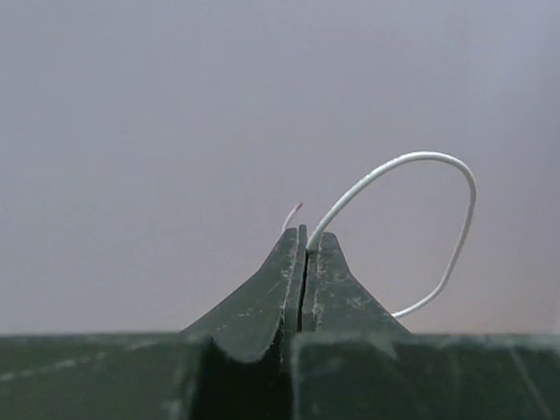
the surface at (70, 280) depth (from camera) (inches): 24.7
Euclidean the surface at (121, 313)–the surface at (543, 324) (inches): 31.7
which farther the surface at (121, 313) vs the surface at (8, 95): surface at (121, 313)
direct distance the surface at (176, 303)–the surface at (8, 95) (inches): 12.3
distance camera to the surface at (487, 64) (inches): 29.7
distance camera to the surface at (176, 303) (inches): 27.0
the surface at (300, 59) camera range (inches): 25.6
